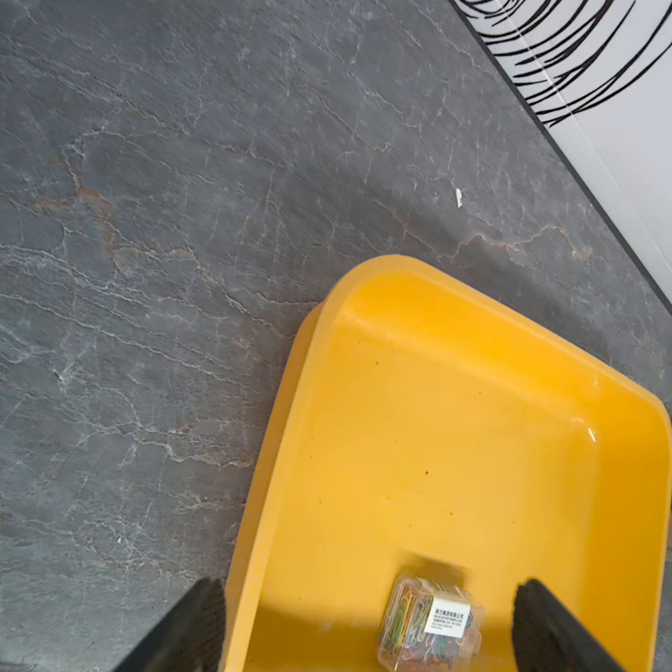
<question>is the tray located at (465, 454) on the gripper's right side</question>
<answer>Yes</answer>
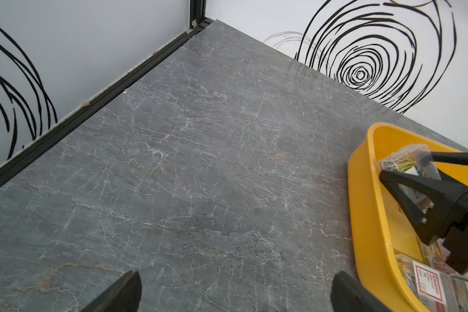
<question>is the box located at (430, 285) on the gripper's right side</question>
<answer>Yes</answer>
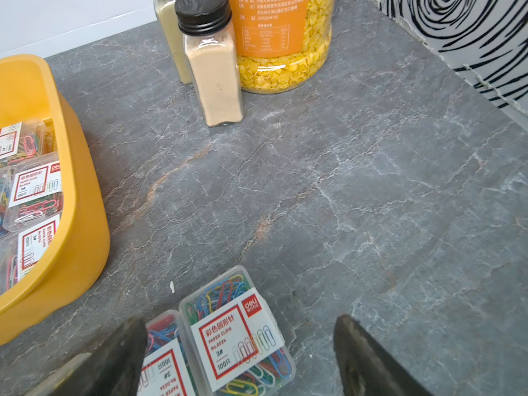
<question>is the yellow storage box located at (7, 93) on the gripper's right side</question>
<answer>No</answer>
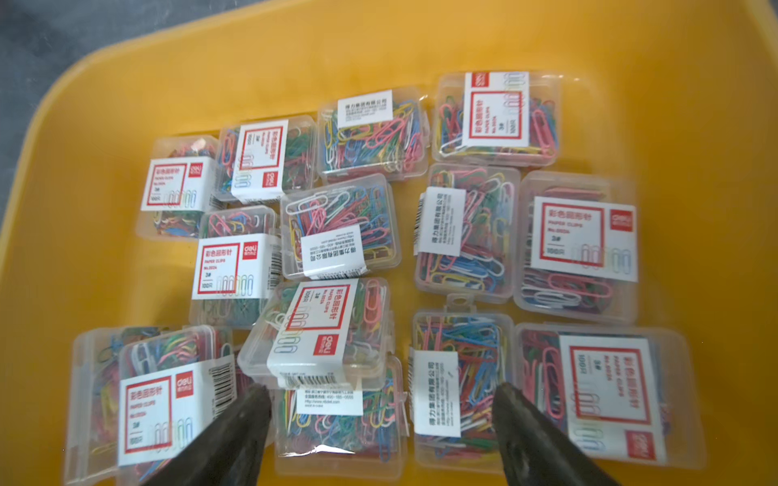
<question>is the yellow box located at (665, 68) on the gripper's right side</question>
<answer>Yes</answer>
